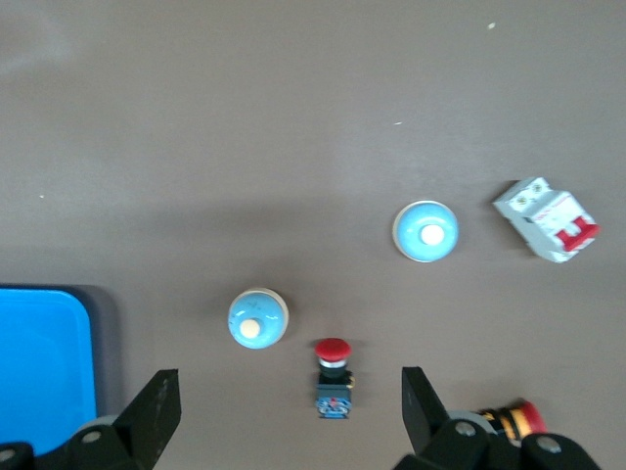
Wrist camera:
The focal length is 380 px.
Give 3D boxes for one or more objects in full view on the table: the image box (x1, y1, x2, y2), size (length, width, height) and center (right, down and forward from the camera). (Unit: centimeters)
white circuit breaker: [493, 177, 601, 262]; [7.6, 4.4, 7.0]; [21.3, -1.7, 35.1] cm
blue round knob: [393, 201, 459, 262]; [5.8, 5.7, 4.0]; [11.1, -0.4, 37.7] cm
blue round knob: [228, 288, 289, 349]; [5.8, 5.4, 4.3]; [-5.6, 8.5, 40.0] cm

